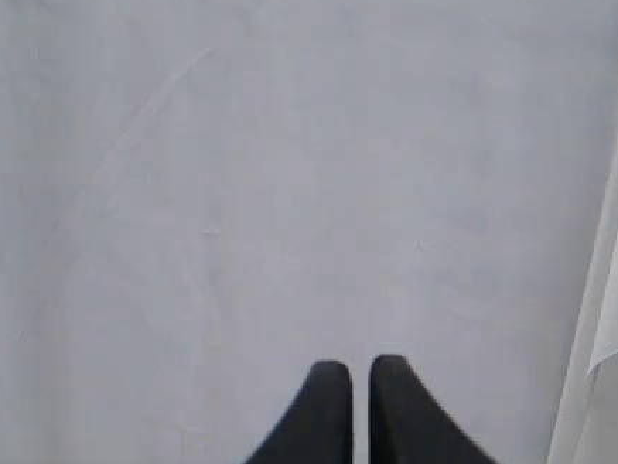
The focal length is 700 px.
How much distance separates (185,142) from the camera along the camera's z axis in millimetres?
797

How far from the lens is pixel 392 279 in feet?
2.752

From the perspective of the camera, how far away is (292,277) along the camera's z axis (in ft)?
2.726

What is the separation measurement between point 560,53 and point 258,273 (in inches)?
17.22

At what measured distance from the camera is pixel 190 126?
79.5 centimetres

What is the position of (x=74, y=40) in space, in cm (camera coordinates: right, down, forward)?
(-25.3, -20.6, 77.2)

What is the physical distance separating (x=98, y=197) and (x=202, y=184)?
0.386ft

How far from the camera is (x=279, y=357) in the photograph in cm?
84.9

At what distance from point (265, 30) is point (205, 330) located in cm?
35.4

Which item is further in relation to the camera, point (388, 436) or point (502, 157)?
point (502, 157)

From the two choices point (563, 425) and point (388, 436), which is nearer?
point (388, 436)

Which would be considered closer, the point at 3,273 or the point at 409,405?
the point at 409,405

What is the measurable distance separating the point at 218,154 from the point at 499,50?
1.133 ft

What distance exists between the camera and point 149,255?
81.7cm

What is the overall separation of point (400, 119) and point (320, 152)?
0.101m

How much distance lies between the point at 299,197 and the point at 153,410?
1.037 ft

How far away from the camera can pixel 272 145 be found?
804 mm

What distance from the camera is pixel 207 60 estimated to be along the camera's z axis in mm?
784

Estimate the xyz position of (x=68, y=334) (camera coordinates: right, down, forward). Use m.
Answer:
(-0.281, 0.121, 0.829)

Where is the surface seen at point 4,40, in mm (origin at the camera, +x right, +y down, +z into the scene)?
(-323, -204, 767)

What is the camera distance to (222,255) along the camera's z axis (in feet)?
2.695
